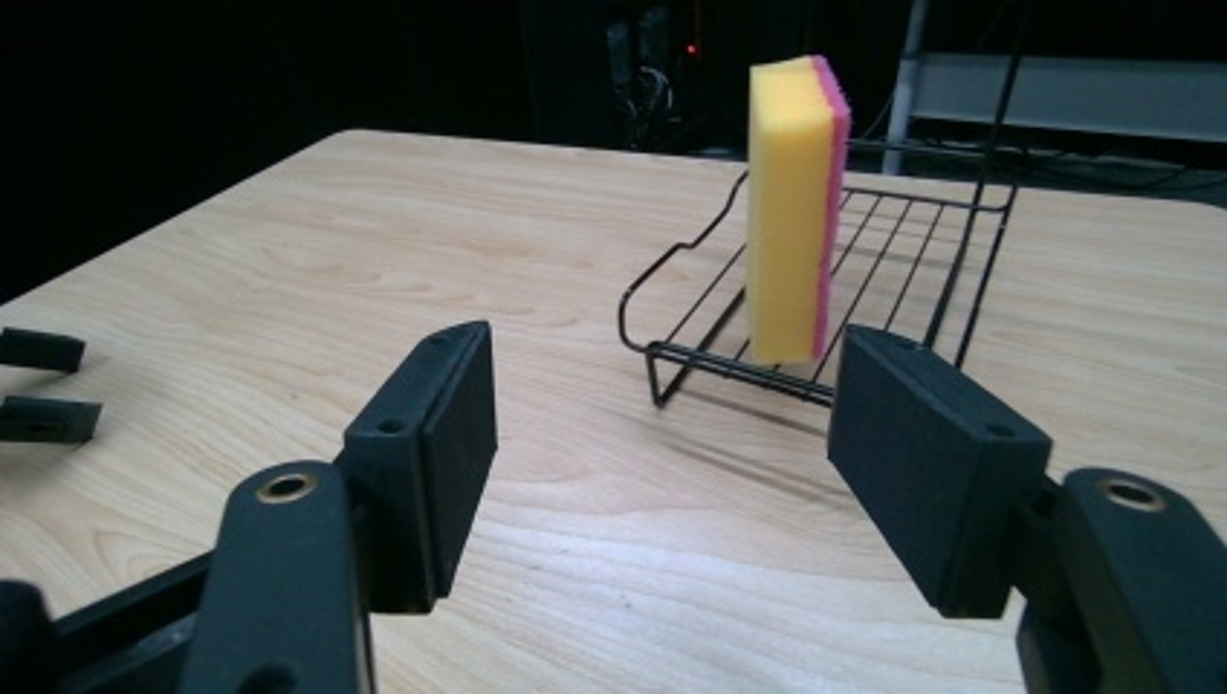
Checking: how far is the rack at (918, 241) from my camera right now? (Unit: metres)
About 0.397 metres.

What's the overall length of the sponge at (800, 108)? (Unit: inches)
About 4.8 inches.

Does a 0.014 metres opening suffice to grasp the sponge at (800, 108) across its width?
Nope.

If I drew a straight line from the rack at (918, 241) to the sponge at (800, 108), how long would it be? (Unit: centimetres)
About 22.1 centimetres.

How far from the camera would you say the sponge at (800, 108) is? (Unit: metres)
About 0.217 metres.

